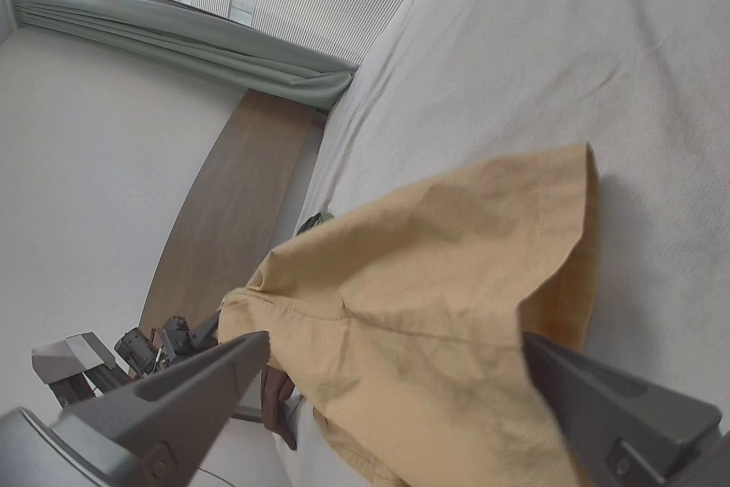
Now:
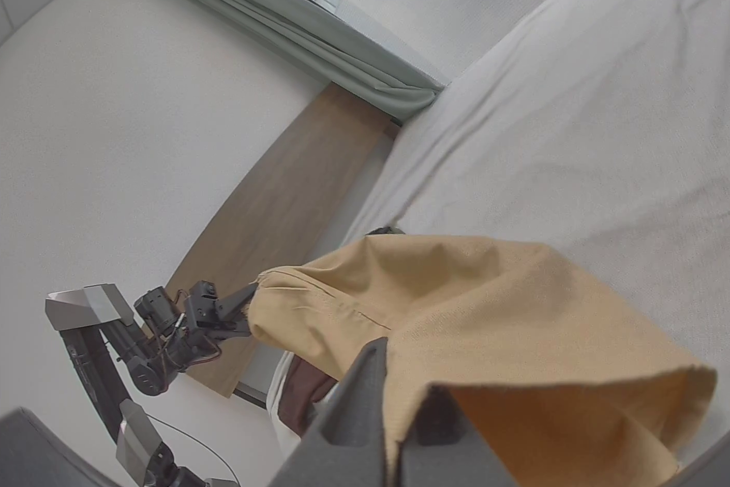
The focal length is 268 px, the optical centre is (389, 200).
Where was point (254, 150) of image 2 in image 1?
[187, 175]
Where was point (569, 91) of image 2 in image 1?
[445, 31]
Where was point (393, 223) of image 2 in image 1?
[324, 209]
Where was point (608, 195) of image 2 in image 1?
[476, 114]
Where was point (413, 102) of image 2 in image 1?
[332, 88]
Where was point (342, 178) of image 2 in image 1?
[280, 180]
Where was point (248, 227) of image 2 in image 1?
[198, 252]
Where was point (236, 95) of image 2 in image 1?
[159, 126]
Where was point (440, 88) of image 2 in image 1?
[355, 68]
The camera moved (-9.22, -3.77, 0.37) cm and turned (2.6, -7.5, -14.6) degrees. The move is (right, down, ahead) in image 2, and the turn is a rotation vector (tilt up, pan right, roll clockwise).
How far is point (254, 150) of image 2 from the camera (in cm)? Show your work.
Same point in image 1: (187, 175)
Lens distortion: too large to triangulate
Depth by eye ≈ 110.5 cm
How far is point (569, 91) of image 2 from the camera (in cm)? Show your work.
Same point in image 1: (445, 31)
Lens distortion: too large to triangulate
Depth by eye ≈ 36.6 cm
